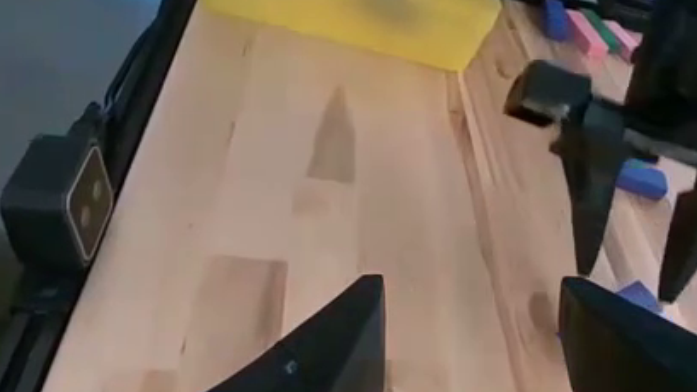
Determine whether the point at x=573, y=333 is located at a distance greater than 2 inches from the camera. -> yes
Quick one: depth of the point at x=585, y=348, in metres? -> Looks like 0.088 metres.
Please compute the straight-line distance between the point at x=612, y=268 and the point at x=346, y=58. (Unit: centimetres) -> Around 27.0 centimetres.
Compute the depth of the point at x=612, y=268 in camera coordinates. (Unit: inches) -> Depth: 14.2 inches.
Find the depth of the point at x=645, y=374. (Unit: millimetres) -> I'd say 68 millimetres.
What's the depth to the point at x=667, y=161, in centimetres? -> Roughly 47.0 centimetres from the viewpoint.
